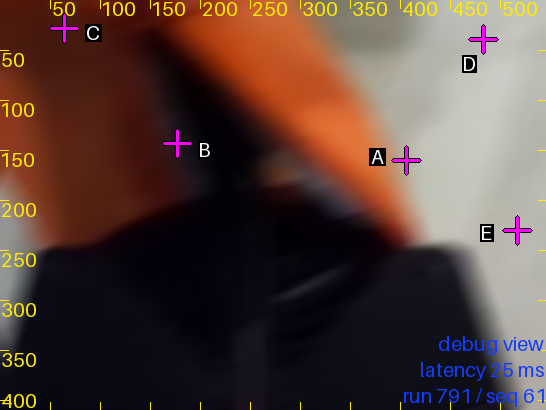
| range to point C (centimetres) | 18.8 |
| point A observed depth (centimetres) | 27.6 |
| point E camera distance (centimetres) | 29.4 |
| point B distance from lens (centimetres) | 18.5 |
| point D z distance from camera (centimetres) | 26.8 |
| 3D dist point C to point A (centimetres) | 13.5 |
